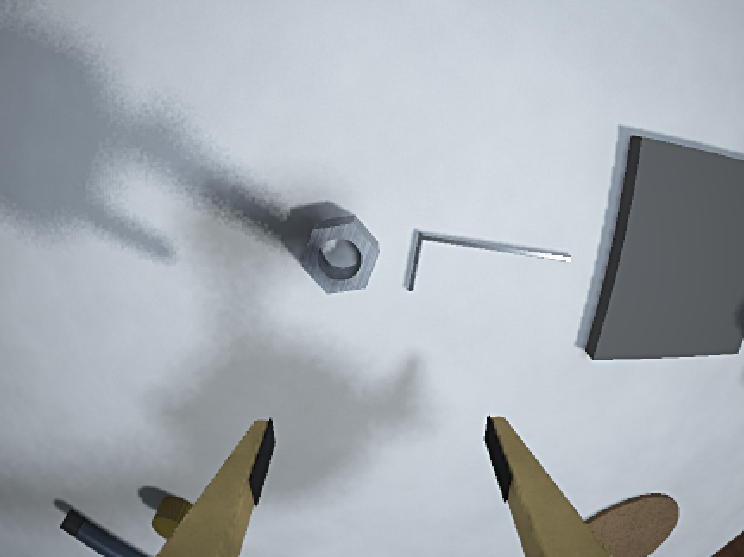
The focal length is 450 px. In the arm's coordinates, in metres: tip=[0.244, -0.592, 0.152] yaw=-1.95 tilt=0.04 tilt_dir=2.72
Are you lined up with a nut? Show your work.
Nut: at (340, 275)
Spot straight below the gripper: (378, 316)
Error right in the picture ≈ -0.015 m
Error up in the picture ≈ 0.021 m
Picture right, in the arm's axes = (cos(yaw), sin(yaw)) = (cos(-1.95), sin(-1.95)) = (-0.370, -0.929)
Picture up, in the arm's axes = (-sin(yaw), cos(yaw)) = (0.929, -0.370)
Move = error right * picture right + error up * picture up = -0.015 * (-0.370, -0.929) + 0.021 * (0.929, -0.370) = (0.025, 0.006) m
Target = tip + move = (0.244, -0.592) + (0.025, 0.006) = (0.269, -0.586) m
Distance to move = sqrt(0.025^2 + 0.006^2) = 0.026 m
Lined up (within 0.02 m)? 0.026 >= 0.02, so no
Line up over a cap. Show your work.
Cap: at (170, 514)
Spot straight below the gripper: (378, 316)
Error right in the picture ≈ -0.123 m
Error up in the picture ≈ -0.127 m
Picture right, in the arm's axes = (cos(yaw), sin(yaw)) = (cos(-1.95), sin(-1.95)) = (-0.370, -0.929)
Picture up, in the arm's axes = (-sin(yaw), cos(yaw)) = (0.929, -0.370)
Move = error right * picture right + error up * picture up = -0.123 * (-0.370, -0.929) + (-0.127) * (0.929, -0.370) = (-0.072, 0.161) m
Target = tip + move = (0.244, -0.592) + (-0.072, 0.161) = (0.172, -0.431) m
Distance to move = sqrt((-0.072)^2 + 0.161^2) = 0.176 m
Lined up already (within 0.02 m)? 0.176 >= 0.02, so no
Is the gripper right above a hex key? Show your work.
Hex key: at (472, 244)
Spot straight below the gripper: (378, 316)
Error right in the picture ≈ 0.037 m
Error up in the picture ≈ 0.032 m
Picture right, in the arm's axes = (cos(yaw), sin(yaw)) = (cos(-1.95), sin(-1.95)) = (-0.370, -0.929)
Picture up, in the arm's axes = (-sin(yaw), cos(yaw)) = (0.929, -0.370)
Move = error right * picture right + error up * picture up = 0.037 * (-0.370, -0.929) + 0.032 * (0.929, -0.370) = (0.016, -0.046) m
Target = tip + move = (0.244, -0.592) + (0.016, -0.046) = (0.260, -0.638) m
Distance to move = sqrt(0.016^2 + (-0.046)^2) = 0.049 m
Lined up (within 0.02 m)? 0.049 >= 0.02, so no
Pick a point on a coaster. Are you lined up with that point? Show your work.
Coaster: at (636, 526)
Spot straight below the gripper: (378, 316)
Error right in the picture ≈ 0.178 m
Error up in the picture ≈ -0.177 m
Picture right, in the arm's axes = (cos(yaw), sin(yaw)) = (cos(-1.95), sin(-1.95)) = (-0.370, -0.929)
Picture up, in the arm's axes = (-sin(yaw), cos(yaw)) = (0.929, -0.370)
Move = error right * picture right + error up * picture up = 0.178 * (-0.370, -0.929) + (-0.177) * (0.929, -0.370) = (-0.230, -0.100) m
Target = tip + move = (0.244, -0.592) + (-0.230, -0.100) = (0.014, -0.692) m
Distance to move = sqrt((-0.230)^2 + (-0.100)^2) = 0.251 m
Lined up (within 0.02 m)? 0.251 >= 0.02, so no
